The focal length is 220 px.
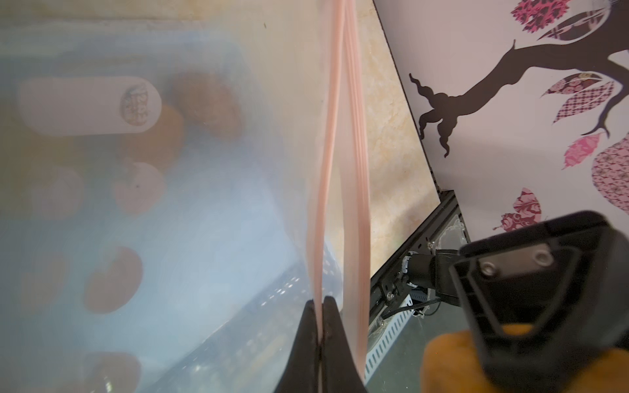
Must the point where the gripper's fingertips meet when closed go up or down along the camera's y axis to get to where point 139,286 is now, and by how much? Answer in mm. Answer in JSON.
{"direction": "down", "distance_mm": 48}

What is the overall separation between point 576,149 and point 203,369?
74.3 cm

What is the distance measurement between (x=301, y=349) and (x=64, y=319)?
0.271m

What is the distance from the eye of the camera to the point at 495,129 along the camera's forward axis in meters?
0.538

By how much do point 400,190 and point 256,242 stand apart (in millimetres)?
372

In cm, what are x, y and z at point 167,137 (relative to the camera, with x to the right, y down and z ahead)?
(-18.3, -5.9, 26.7)

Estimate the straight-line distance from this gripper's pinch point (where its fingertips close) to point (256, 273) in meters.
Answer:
0.238

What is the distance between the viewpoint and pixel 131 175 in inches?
9.57

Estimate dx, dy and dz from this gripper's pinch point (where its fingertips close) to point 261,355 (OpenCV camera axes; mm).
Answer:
(-76, 161, 201)

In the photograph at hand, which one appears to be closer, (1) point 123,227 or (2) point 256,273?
(1) point 123,227

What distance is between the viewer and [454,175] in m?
0.643

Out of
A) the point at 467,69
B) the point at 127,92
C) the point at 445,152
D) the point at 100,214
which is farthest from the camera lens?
the point at 445,152

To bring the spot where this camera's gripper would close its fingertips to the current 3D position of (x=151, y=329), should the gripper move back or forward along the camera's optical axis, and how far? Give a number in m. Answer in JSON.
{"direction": "forward", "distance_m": 0.142}

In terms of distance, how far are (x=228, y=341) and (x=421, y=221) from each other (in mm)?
491

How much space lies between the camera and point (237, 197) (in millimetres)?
307

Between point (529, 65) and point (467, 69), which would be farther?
point (467, 69)

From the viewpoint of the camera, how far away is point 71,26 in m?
0.231

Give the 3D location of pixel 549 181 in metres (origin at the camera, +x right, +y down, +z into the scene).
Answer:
(0.527, -0.013, 0.497)

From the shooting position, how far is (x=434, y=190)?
62.2 centimetres

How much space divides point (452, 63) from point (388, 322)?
23.61 inches

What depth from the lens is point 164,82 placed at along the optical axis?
0.273m

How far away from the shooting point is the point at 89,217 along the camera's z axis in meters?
0.220

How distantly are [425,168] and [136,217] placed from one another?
2.061 ft

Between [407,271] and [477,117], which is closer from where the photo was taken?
[407,271]

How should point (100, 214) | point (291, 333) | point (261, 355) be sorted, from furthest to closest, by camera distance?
point (291, 333), point (261, 355), point (100, 214)

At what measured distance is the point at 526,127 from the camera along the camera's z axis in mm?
496

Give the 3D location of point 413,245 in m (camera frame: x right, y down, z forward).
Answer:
(0.226, 0.126, 0.518)
